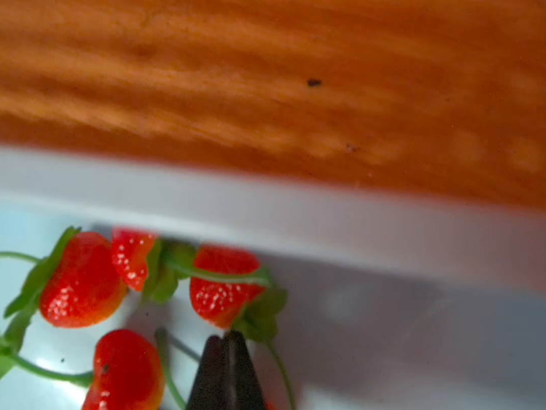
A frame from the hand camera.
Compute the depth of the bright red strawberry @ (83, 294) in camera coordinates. 10.2 centimetres
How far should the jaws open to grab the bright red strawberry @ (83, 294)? 2.2 centimetres
